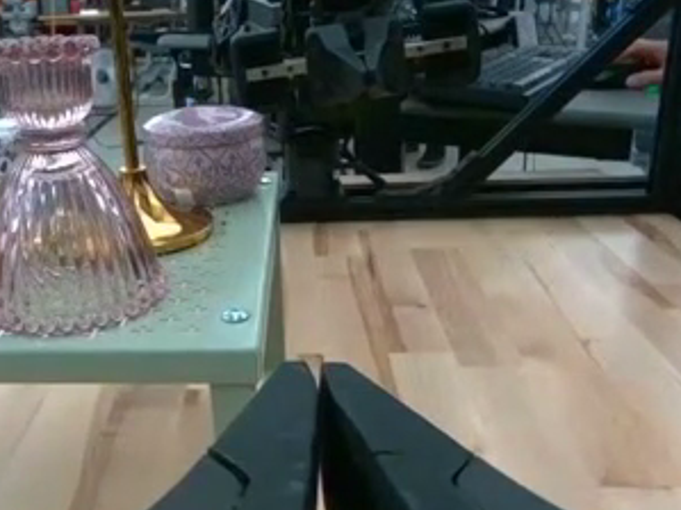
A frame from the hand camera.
| camera-nearest of the point at (536,221) and the point at (48,294) | point at (48,294) |
| the point at (650,470) range from camera (metres) | 0.369 |
| the point at (622,181) compared to the point at (146,483), nearer | point at (146,483) |
| the point at (513,376)-the point at (199,317) closer to camera | point at (199,317) |
| true distance the point at (622,181) to the point at (536,221) (metres) | 0.131 |
| spatial distance the point at (513,376) to the point at (650,470) (metres) | 0.092 |
